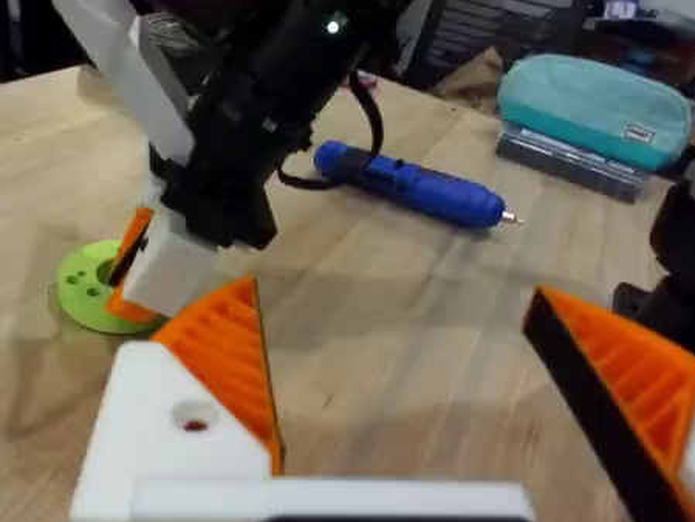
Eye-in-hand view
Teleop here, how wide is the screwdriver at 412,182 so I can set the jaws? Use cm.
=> I'd say 4.4 cm.
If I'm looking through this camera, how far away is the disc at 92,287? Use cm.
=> The camera is 38.6 cm from the disc at 92,287.
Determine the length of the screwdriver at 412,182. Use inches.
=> It comes to about 8.2 in.
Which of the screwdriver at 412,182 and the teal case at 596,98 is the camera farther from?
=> The teal case is more distant.
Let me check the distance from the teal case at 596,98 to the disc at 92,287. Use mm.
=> They're about 700 mm apart.
